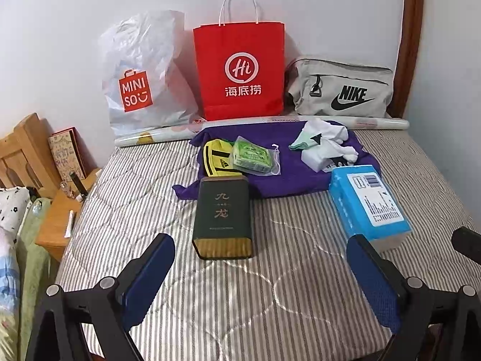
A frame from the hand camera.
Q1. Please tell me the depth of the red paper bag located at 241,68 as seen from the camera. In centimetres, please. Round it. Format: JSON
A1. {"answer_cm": 52}

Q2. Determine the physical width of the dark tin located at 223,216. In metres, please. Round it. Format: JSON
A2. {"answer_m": 0.08}

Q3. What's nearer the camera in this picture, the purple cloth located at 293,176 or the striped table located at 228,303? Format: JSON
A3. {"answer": "striped table"}

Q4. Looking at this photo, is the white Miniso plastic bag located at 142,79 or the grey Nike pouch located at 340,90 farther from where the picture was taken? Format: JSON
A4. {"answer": "grey Nike pouch"}

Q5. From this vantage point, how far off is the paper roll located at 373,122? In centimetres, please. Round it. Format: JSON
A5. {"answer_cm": 58}

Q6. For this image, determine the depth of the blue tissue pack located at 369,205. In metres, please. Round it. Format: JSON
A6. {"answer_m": 0.31}

